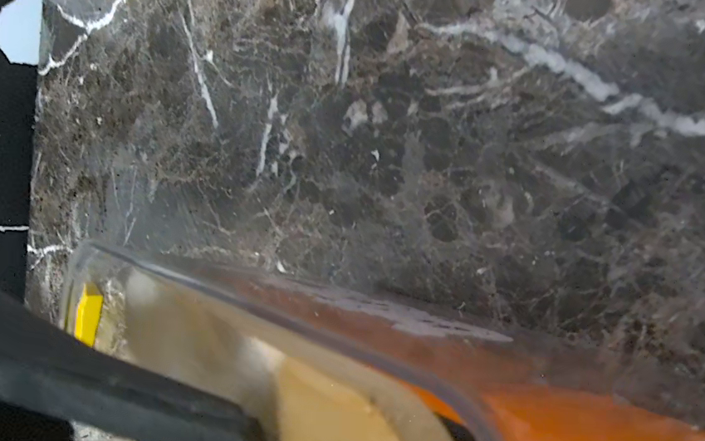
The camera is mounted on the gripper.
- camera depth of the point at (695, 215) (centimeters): 14.7
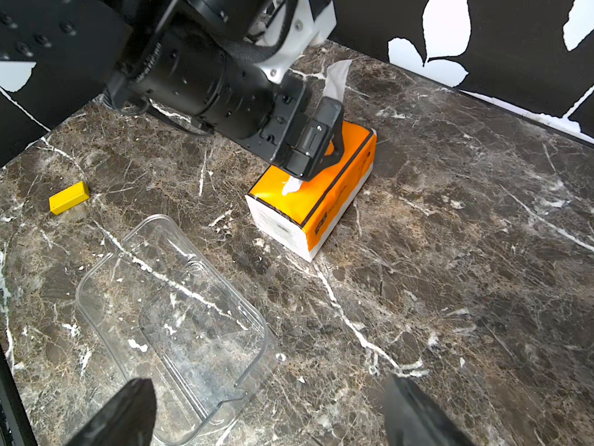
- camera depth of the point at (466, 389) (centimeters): 32.3
